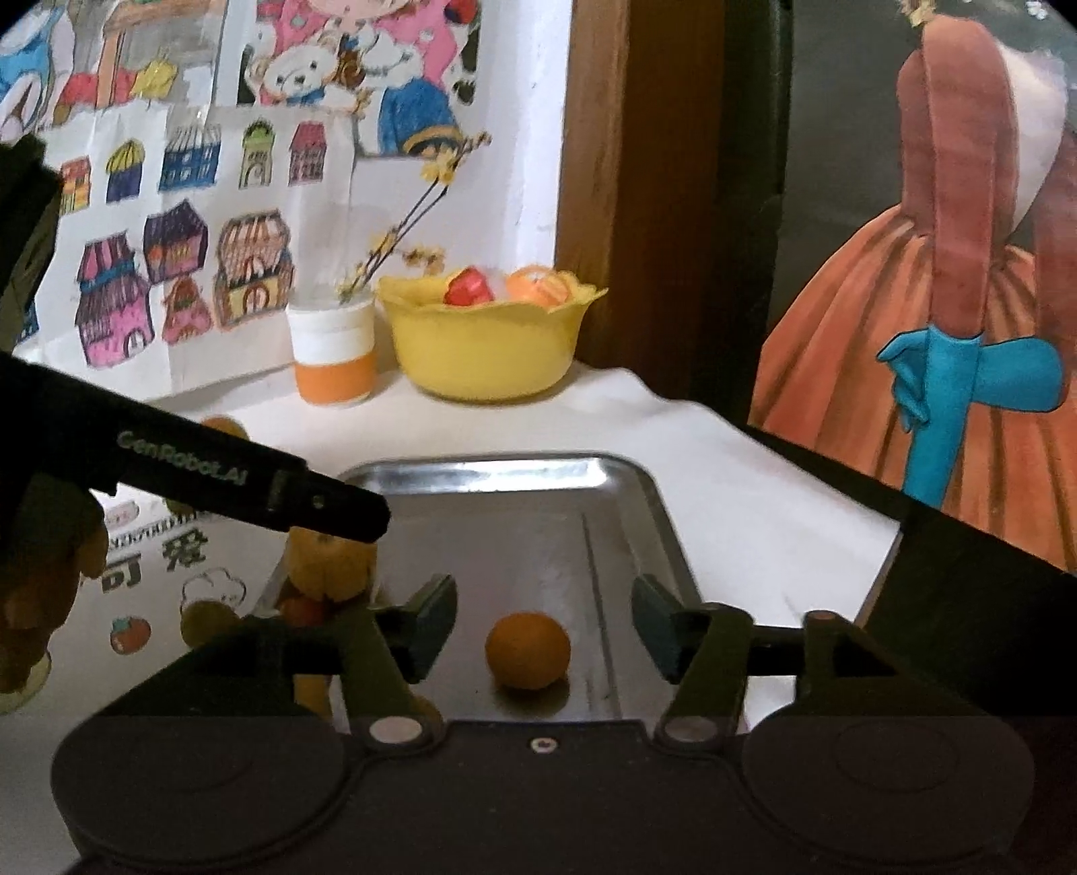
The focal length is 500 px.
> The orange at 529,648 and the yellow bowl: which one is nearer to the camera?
The orange.
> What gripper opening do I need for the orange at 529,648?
About 3.3 centimeters.
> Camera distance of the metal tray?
About 27.8 centimeters.
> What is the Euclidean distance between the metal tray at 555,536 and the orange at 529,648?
About 10.4 centimeters.
